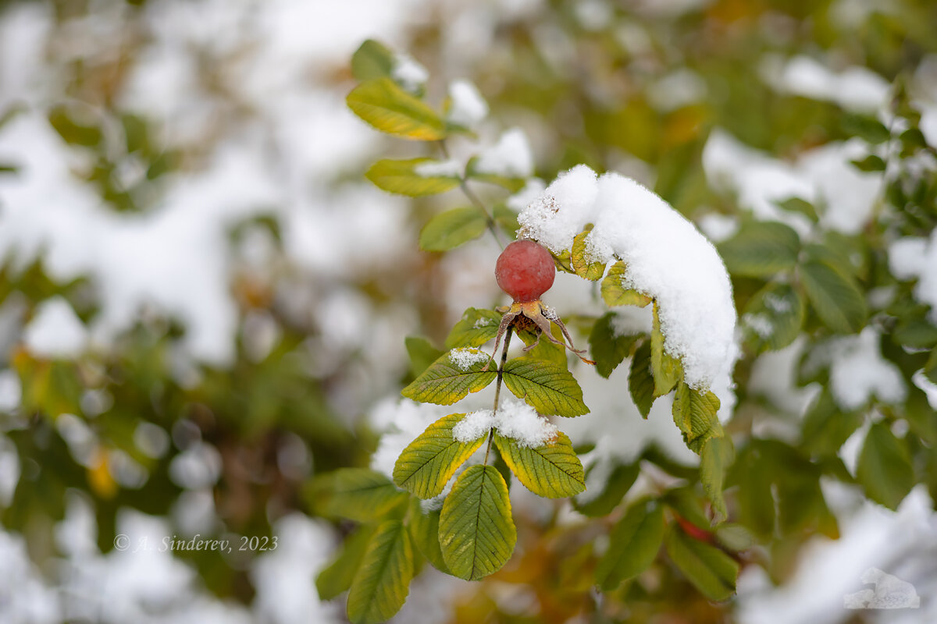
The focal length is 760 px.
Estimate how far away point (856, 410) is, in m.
0.310
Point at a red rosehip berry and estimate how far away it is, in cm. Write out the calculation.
Pixel: (525, 271)
Opposite edges: (514, 242), (535, 300)
Apparent size = √((535 - 514)² + (300 - 242)²) = 62 px
Real size ≈ 1.9 cm
Depth = focal length · real size / apparent size = 760 · 1.9 / 62 = 23.3 cm
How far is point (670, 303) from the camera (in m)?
0.229
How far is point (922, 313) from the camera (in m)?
0.302
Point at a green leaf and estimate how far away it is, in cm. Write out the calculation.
Pixel: (477, 524)
Opposite edges: (472, 580), (482, 466)
Apparent size = √((482 - 472)² + (580 - 466)²) = 114 px
Real size ≈ 3.4 cm
Depth = focal length · real size / apparent size = 760 · 3.4 / 114 = 22.7 cm
